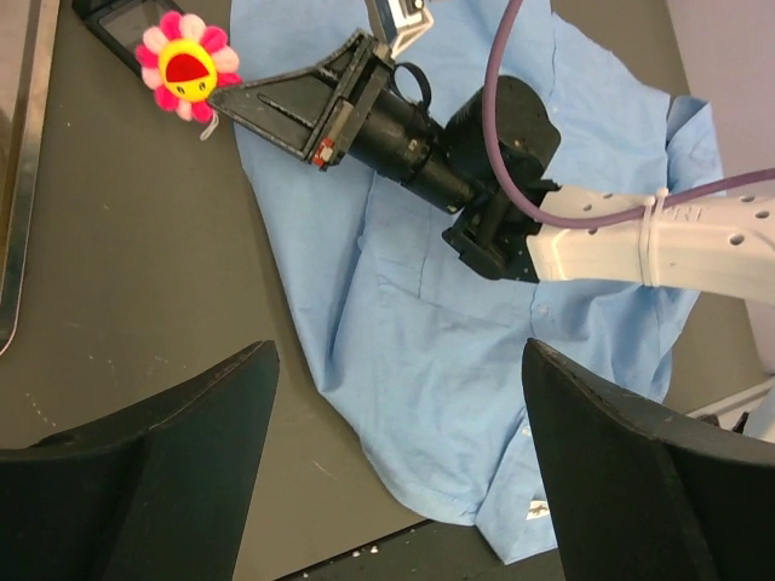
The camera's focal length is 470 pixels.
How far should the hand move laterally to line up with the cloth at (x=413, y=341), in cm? 1.6 right
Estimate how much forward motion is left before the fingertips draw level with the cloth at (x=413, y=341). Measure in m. 0.166
